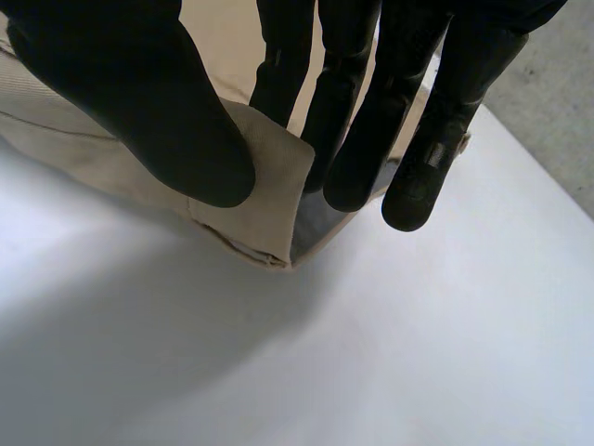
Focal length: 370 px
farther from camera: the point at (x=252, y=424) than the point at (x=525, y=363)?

No.

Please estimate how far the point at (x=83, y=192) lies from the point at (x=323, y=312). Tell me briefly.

About 130 millimeters apart.

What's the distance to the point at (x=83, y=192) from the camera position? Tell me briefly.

165 millimeters from the camera.

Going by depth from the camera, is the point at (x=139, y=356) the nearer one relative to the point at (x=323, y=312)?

Yes.

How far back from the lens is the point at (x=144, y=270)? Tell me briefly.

Its depth is about 159 millimeters.

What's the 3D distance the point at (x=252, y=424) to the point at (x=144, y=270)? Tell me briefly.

Somewhere around 78 millimeters.

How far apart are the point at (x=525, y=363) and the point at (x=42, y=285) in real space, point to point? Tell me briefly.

Estimated: 300 millimeters.

